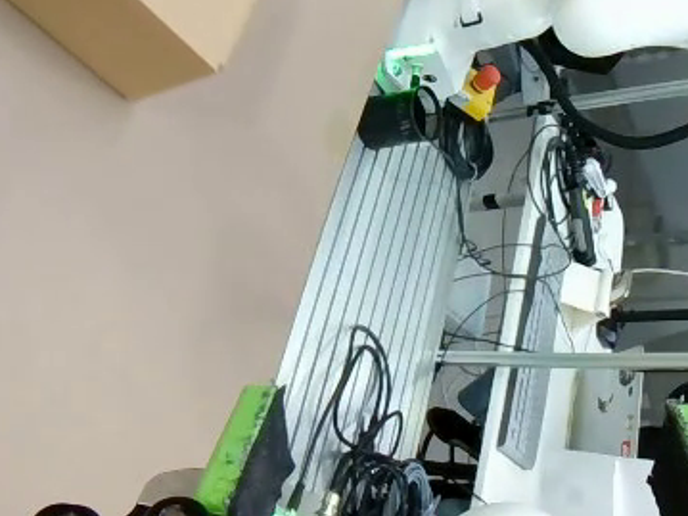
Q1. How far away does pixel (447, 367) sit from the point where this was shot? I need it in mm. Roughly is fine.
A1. 1183

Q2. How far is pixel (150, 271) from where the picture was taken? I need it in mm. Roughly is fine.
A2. 529

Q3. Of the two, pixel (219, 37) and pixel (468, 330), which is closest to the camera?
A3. pixel (219, 37)

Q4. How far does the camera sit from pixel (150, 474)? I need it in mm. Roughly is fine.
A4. 511

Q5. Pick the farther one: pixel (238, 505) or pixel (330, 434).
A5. pixel (330, 434)

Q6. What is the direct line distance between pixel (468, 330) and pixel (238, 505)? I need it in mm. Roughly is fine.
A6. 1087

